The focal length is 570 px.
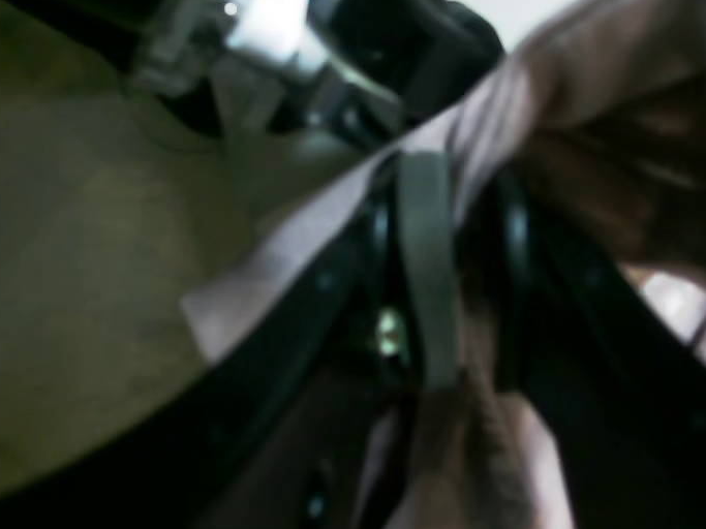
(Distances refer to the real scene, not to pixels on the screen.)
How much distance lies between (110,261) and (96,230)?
63 mm

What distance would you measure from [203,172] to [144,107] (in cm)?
16.6

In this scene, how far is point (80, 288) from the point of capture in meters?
1.14

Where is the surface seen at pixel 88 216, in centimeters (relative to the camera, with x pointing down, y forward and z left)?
(-9.0, 113.3, 46.5)

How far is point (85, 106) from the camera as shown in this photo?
1134 millimetres

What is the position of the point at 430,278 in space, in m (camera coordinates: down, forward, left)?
(0.002, 0.093, -0.013)

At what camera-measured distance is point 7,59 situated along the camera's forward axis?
1187 mm

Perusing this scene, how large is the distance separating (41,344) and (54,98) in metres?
0.45

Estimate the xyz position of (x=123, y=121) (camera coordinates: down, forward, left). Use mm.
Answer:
(-261, 1109, 402)

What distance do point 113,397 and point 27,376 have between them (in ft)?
0.59

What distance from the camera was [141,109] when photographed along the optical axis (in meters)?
1.10

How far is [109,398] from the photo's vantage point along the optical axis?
3.697 ft

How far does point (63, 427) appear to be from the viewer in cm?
115.9

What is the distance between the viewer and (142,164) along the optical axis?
3.601 ft

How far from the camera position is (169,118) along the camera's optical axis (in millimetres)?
1081

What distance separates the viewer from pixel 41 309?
1168mm

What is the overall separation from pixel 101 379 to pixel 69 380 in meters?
0.07
